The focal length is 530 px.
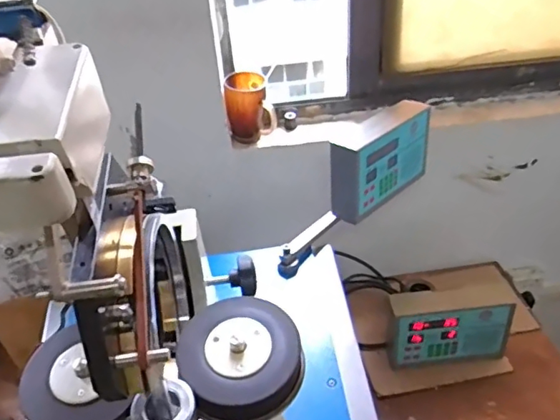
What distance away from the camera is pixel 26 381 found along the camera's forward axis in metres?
0.551

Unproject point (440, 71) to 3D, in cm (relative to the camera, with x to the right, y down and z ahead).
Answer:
(32.4, -27.9, 107.1)

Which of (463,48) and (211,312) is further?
(463,48)

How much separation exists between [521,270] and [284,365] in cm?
94.1

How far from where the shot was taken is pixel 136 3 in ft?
2.791

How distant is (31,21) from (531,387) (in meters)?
1.022

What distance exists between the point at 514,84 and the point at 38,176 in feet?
3.381

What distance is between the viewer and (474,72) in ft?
3.534

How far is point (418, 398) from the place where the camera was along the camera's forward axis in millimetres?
983

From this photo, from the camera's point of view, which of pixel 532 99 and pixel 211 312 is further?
pixel 532 99

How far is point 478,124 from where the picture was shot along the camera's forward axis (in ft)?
3.415

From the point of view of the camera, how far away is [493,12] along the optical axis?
1086 mm

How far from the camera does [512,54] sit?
3.544ft

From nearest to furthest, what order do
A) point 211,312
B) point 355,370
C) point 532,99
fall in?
1. point 211,312
2. point 355,370
3. point 532,99

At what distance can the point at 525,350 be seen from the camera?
3.427 ft

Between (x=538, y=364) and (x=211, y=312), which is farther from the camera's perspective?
(x=538, y=364)

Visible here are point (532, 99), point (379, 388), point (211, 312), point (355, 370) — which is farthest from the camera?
point (532, 99)

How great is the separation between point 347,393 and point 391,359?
29.1 centimetres

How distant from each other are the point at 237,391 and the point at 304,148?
21.19 inches

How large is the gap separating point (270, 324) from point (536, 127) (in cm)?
74.9

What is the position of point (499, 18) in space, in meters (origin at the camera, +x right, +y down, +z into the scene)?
(0.449, -0.392, 1.090)

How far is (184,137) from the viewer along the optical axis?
978 mm

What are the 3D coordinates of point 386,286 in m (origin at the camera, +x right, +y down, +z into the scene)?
(0.232, 0.167, 1.154)
